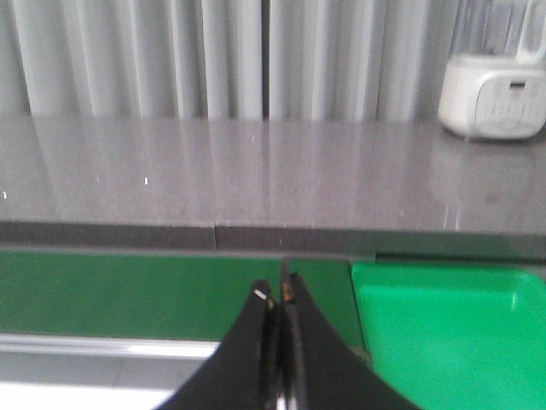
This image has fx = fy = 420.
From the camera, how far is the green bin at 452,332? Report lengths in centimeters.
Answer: 51.6cm.
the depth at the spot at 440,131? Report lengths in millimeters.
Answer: 1037mm.
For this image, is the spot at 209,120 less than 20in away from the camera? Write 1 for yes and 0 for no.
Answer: 0
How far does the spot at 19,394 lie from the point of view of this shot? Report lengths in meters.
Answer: 0.439m.
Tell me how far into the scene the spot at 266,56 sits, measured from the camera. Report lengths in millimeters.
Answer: 1122mm.
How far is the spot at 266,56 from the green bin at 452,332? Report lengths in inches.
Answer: 33.1in.
